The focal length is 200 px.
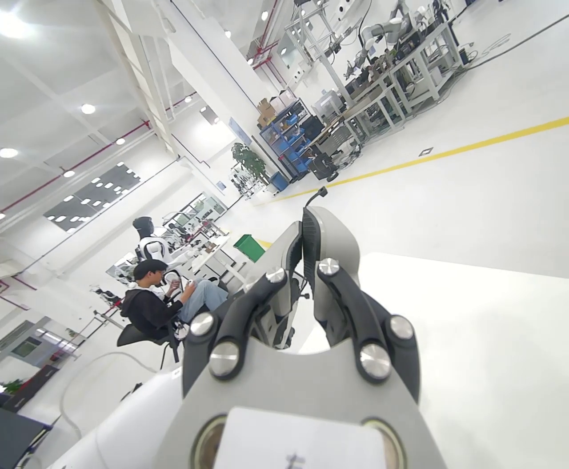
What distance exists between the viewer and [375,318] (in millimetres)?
70

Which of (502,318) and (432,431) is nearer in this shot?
(432,431)

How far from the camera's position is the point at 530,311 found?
0.28m

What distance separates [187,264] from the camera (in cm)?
268.0

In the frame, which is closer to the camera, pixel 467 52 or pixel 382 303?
pixel 382 303

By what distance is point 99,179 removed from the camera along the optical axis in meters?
5.59

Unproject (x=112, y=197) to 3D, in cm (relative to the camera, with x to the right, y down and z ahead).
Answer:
(-544.5, -62.1, 570.6)

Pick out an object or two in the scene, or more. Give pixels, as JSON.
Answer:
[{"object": "zip tie", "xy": [314, 199]}]

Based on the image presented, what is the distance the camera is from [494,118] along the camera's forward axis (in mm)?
1825

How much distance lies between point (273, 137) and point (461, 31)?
4865 millimetres

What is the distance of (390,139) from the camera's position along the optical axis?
322.5 cm

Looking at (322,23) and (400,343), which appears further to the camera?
(322,23)

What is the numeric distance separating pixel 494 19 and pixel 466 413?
6.65m

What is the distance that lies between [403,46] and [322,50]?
57.16 inches

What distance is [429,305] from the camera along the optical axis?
36.9cm

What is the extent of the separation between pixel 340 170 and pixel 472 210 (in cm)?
268.3

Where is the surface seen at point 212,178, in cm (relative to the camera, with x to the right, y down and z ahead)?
(-312.9, -142.6, 692.2)

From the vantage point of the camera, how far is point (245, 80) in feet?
17.48
